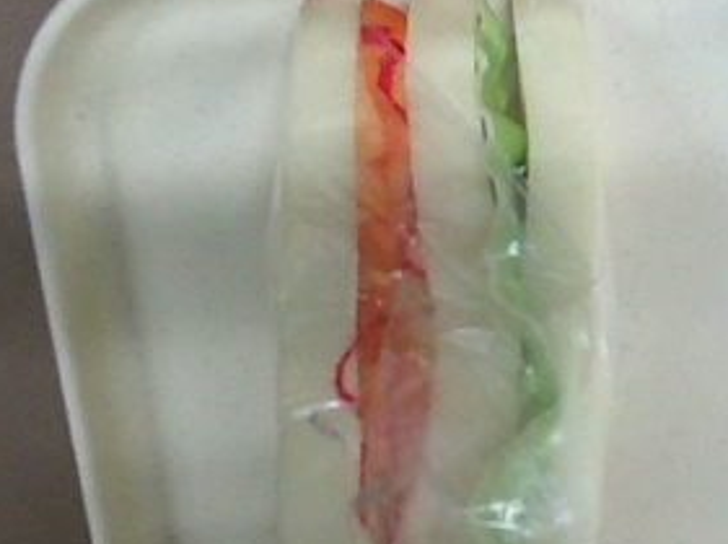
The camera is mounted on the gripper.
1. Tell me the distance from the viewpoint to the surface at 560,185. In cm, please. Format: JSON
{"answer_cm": 13}
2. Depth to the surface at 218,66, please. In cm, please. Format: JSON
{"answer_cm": 20}
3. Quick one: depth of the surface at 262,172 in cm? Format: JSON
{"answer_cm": 20}
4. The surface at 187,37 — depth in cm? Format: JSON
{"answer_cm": 20}
